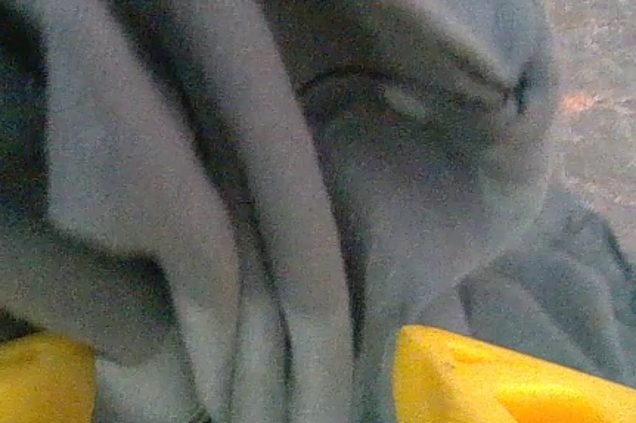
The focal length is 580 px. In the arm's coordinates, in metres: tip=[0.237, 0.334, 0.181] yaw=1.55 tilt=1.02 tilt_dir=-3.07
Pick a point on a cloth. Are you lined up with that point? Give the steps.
Cloth: at (70, 8)
Where the gripper would land, going straight down: (244, 353)
Offset right in the image ≈ -0.013 m
Offset up in the image ≈ 0.026 m
Image right, in the arm's axes = (cos(yaw), sin(yaw)) = (cos(1.55), sin(1.55)) = (0.021, 1.000)
Image up, in the arm's axes = (-sin(yaw), cos(yaw)) = (-1.000, 0.021)
Move = offset right * image right + offset up * image up = -0.013 * (0.021, 1.000) + 0.026 * (-1.000, 0.021) = (-0.026, -0.012) m
New position = tip + move = (0.237, 0.334) + (-0.026, -0.012) = (0.211, 0.322) m
Length of the move = sqrt((-0.026)^2 + (-0.012)^2) = 0.029 m
Lined up (within 0.02 m)? 0.029 >= 0.02, so no
